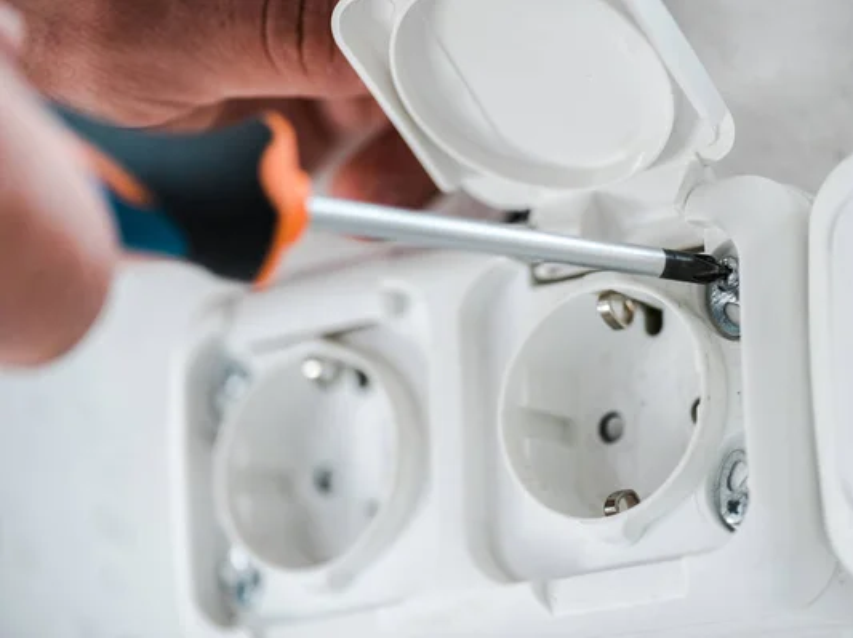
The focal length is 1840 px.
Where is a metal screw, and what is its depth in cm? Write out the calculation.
Location: (725, 301)
Edges: (725, 338), (727, 256)
Size in pixels = √((727 − 725)² + (338 − 256)²) = 82 px
Physical size ≈ 1.5 cm
Depth = focal length × physical size ÷ size in pixels = 1840 × 1.5 ÷ 82 = 33.7 cm
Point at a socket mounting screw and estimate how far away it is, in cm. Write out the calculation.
Location: (733, 490)
Edges: (730, 530), (736, 450)
Size in pixels = √((736 − 730)² + (530 − 450)²) = 80 px
Physical size ≈ 1.4 cm
Depth = focal length × physical size ÷ size in pixels = 1840 × 1.4 ÷ 80 = 32.2 cm
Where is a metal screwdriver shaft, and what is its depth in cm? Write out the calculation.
Location: (509, 242)
Edges: (311, 213), (727, 274)
Size in pixels = √((727 − 311)² + (274 − 213)²) = 420 px
Physical size ≈ 7.0 cm
Depth = focal length × physical size ÷ size in pixels = 1840 × 7.0 ÷ 420 = 30.7 cm
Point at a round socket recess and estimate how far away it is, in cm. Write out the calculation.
Location: (612, 410)
Edges: (567, 515), (660, 298)
Size in pixels = √((660 − 567)² + (515 − 298)²) = 236 px
Physical size ≈ 4.5 cm
Depth = focal length × physical size ÷ size in pixels = 1840 × 4.5 ÷ 236 = 35.1 cm
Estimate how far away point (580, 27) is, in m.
0.313
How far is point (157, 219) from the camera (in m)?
0.280
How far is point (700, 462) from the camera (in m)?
0.322
